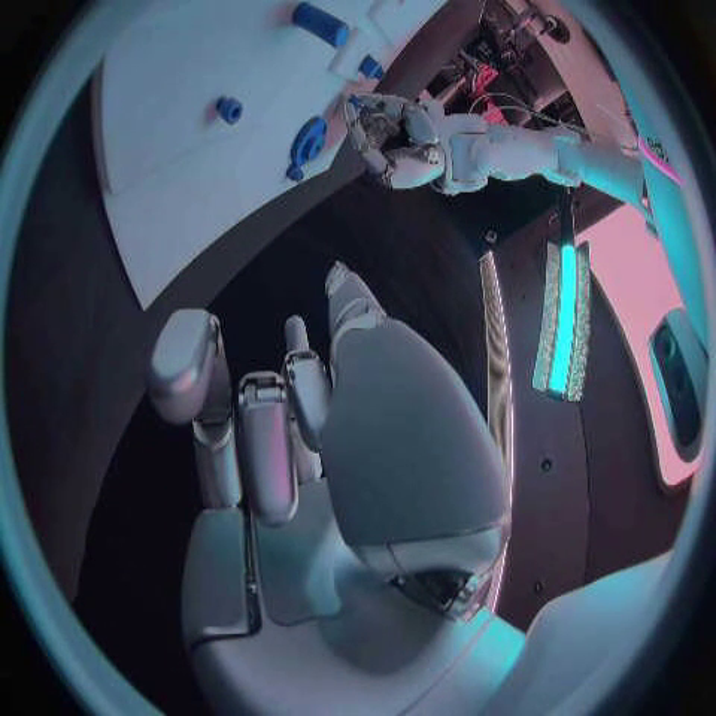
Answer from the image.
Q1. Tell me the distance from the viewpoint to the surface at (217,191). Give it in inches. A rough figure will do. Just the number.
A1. 6

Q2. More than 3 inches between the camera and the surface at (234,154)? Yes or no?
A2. Yes.

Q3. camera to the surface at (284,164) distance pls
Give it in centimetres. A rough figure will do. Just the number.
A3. 21

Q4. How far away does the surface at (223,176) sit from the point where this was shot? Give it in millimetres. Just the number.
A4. 137

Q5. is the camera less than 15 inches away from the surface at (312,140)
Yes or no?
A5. Yes.

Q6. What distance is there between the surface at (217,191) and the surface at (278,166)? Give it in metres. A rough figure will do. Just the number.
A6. 0.10

